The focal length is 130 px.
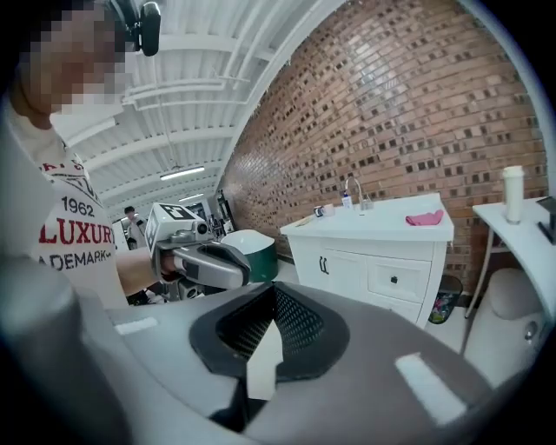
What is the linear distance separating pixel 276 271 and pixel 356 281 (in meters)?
1.399

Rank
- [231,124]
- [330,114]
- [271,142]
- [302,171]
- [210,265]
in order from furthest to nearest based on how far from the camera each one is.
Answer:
[231,124] > [271,142] > [302,171] > [330,114] > [210,265]

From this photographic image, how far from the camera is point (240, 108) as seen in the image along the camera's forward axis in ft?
7.376

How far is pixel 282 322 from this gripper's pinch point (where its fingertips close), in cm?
3.7

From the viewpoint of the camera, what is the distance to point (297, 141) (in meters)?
1.415

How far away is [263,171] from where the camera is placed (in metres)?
2.163

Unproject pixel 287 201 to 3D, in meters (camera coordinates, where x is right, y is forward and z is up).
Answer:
(0.153, 1.858, 0.249)

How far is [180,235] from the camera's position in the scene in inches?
6.45

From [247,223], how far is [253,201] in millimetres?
850

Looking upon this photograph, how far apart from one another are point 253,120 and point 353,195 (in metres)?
2.123

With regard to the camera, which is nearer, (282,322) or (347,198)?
(282,322)

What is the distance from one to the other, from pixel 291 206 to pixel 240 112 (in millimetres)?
2457

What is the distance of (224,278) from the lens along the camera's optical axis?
0.419 ft

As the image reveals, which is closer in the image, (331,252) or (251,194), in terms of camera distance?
(331,252)

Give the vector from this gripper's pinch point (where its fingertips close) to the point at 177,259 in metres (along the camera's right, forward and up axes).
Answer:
(-0.123, 0.036, 0.000)

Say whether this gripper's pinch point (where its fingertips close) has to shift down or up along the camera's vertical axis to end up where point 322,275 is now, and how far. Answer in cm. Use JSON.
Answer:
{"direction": "down", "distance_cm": 35.5}

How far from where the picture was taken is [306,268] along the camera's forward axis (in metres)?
1.021

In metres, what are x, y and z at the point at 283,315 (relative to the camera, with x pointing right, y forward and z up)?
(0.005, 0.086, -0.073)

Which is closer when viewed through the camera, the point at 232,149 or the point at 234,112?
the point at 234,112

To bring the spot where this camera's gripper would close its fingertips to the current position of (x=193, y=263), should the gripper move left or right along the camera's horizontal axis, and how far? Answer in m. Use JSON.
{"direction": "left", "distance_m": 0.092}

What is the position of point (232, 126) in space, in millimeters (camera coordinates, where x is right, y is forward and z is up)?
(-1114, 2773, 2289)

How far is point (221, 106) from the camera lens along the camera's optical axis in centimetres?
203.6

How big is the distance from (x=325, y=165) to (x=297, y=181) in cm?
44.3

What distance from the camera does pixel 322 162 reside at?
1.250 meters

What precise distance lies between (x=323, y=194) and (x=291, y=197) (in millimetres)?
529

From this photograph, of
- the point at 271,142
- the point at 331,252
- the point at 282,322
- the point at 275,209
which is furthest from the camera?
the point at 275,209

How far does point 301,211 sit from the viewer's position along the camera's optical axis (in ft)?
5.533
